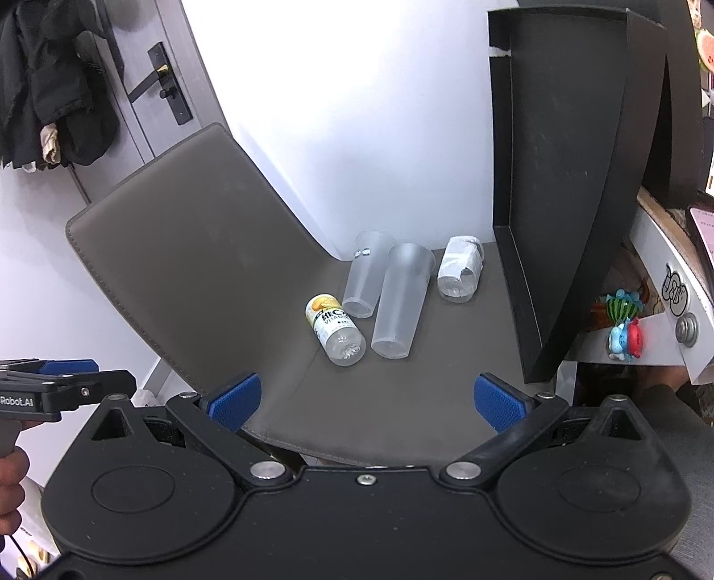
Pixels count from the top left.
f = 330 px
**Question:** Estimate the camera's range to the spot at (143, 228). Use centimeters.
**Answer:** approximately 37.1 cm

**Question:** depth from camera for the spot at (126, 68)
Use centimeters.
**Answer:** approximately 43.5 cm

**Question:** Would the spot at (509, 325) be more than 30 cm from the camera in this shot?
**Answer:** yes

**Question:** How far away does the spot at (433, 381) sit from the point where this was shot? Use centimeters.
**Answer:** approximately 43.2 cm

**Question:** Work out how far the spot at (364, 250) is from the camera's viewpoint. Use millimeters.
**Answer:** approximately 577 mm

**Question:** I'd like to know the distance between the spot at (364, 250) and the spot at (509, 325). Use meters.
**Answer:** approximately 0.275 m

